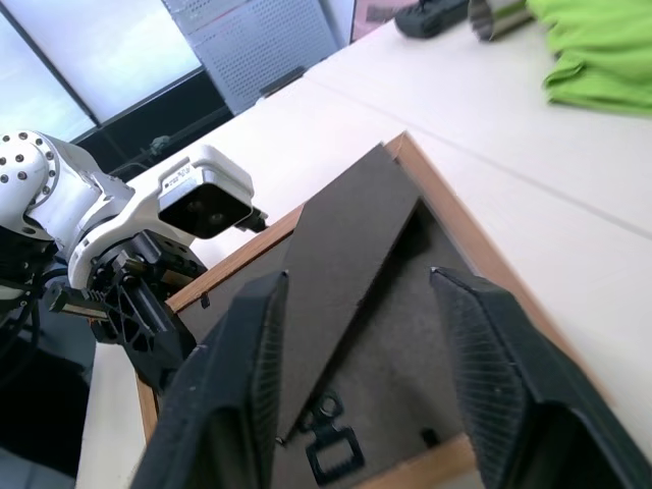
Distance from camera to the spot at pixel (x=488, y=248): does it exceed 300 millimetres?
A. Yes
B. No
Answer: B. No
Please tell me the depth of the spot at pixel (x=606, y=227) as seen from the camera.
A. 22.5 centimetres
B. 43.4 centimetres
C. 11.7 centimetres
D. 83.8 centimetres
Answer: A. 22.5 centimetres
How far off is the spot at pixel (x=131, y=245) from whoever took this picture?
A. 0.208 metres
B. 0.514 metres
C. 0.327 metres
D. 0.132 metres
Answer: A. 0.208 metres
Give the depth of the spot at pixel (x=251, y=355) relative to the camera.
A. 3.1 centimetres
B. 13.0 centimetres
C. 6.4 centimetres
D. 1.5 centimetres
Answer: C. 6.4 centimetres
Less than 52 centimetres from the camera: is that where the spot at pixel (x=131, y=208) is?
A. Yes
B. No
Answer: A. Yes
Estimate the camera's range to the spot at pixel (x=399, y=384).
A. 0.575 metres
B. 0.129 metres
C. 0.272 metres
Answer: B. 0.129 metres
